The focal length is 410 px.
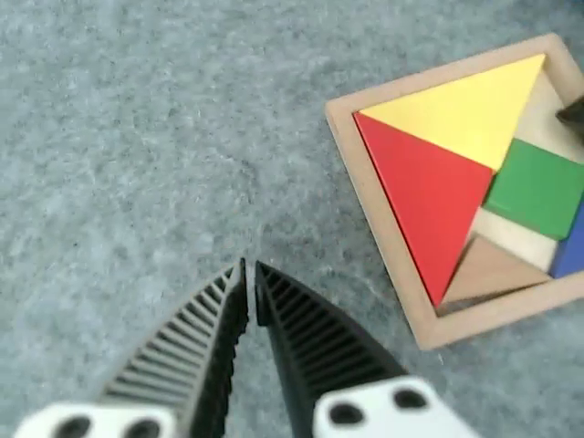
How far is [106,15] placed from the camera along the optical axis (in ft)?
0.665

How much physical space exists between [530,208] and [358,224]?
7.0 centimetres

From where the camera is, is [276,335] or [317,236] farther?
[317,236]

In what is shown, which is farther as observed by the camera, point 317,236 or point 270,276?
point 317,236

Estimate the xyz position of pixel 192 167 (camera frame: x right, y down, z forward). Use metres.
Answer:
(-0.041, -0.022, 0.182)

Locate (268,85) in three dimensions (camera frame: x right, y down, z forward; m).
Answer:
(-0.008, -0.061, 0.192)

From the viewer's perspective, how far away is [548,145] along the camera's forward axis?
0.181m

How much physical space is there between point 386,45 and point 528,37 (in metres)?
0.066

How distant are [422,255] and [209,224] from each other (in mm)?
89

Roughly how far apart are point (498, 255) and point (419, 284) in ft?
0.114

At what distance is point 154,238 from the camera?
0.175 meters

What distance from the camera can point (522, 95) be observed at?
0.184 meters

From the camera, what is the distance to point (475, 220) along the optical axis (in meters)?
0.174

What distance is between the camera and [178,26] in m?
0.200

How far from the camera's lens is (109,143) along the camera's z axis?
185 mm

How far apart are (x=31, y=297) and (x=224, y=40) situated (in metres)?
0.141

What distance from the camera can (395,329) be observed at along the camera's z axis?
0.167 meters

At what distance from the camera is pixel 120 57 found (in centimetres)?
19.7

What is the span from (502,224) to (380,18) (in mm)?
112

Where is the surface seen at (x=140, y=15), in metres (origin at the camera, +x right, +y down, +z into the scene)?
(-0.070, -0.098, 0.202)
